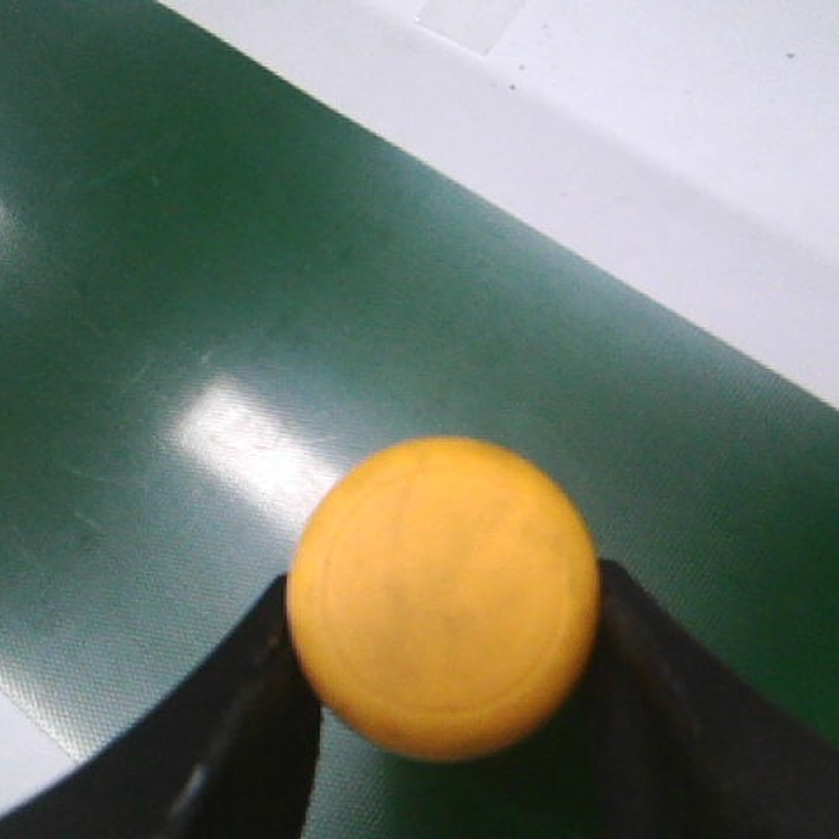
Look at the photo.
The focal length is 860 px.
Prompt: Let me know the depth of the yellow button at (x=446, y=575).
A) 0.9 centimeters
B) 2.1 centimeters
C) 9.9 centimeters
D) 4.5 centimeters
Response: C

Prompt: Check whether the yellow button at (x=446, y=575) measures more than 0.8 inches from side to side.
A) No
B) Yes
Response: B

